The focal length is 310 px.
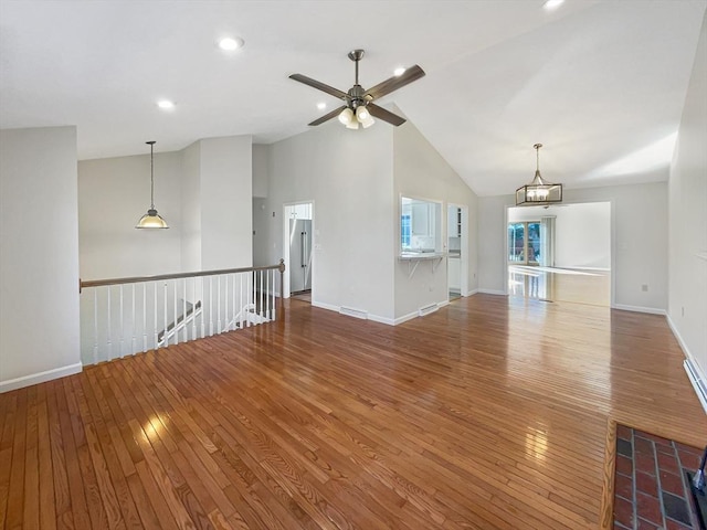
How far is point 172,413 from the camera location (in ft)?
8.09

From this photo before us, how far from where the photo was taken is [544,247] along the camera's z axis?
1388 cm

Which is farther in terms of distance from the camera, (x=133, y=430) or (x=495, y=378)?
(x=495, y=378)

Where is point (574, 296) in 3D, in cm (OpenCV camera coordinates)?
(515, 73, 729)

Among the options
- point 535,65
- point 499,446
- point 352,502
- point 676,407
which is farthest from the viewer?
point 535,65

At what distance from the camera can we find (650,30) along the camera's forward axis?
301 cm

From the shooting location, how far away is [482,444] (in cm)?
210

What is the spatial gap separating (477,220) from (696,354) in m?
5.16

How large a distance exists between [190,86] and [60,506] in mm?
3255

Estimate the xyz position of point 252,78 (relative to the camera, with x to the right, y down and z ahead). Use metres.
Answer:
(-1.00, -1.84, 3.09)

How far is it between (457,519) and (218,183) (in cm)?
570

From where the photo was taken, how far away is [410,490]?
1.72 meters

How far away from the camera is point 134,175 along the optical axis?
582 cm

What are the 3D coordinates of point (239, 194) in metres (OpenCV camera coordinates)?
(-2.10, -1.29, 5.75)

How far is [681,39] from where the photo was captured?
10.0 ft

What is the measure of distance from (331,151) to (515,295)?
539 centimetres

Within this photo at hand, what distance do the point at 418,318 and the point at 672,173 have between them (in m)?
4.54

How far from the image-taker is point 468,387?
9.58 ft

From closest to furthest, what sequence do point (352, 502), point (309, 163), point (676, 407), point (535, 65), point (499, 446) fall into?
point (352, 502) → point (499, 446) → point (676, 407) → point (535, 65) → point (309, 163)

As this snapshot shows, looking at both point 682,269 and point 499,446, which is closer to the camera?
point 499,446

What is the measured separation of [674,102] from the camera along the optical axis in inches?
151

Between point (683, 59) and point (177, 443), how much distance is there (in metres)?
5.80

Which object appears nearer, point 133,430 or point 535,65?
point 133,430
